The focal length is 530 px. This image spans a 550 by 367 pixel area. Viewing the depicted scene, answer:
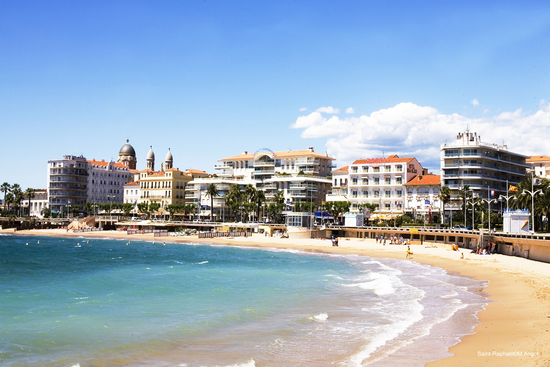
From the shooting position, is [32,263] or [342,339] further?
[32,263]

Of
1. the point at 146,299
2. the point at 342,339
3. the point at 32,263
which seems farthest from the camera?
the point at 32,263

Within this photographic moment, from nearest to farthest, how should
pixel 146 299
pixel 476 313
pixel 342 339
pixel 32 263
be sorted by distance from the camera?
1. pixel 342 339
2. pixel 476 313
3. pixel 146 299
4. pixel 32 263

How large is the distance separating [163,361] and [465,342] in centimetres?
1134

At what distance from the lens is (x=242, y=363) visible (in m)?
17.9

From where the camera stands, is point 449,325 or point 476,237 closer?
point 449,325

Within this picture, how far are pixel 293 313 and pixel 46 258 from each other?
145 ft

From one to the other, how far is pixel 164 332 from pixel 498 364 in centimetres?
1314

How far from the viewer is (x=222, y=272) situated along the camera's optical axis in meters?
47.0

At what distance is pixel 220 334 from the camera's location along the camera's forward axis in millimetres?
22594

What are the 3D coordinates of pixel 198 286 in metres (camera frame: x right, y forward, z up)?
(-5.43, 37.75, -7.30)

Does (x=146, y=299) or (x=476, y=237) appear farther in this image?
(x=476, y=237)

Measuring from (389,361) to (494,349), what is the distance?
398 centimetres

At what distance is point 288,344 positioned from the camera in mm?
20766

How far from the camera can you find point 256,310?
92.0 ft

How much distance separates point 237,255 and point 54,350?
4940cm

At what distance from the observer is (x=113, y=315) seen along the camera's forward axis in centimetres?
2639

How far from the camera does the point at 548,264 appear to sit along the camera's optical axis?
1831 inches

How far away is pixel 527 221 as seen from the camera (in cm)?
6041

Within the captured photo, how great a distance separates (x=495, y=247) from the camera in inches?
2419

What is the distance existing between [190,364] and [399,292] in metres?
19.6

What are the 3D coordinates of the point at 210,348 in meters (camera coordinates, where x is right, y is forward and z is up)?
(-2.43, 20.14, -6.27)

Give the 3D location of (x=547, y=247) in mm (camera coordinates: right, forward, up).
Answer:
(24767, 48375, -5820)
